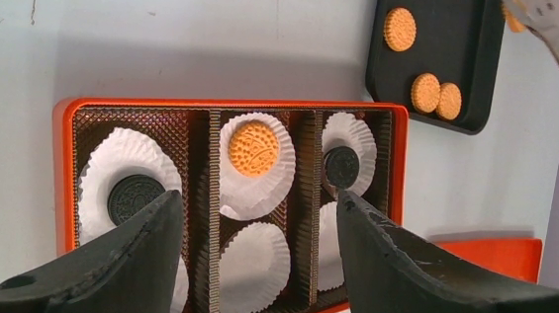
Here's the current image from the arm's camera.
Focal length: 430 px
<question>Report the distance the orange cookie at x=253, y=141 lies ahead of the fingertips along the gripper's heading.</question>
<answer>0.166 m</answer>
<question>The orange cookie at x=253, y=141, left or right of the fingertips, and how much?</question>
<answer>0.006 m to the left</answer>
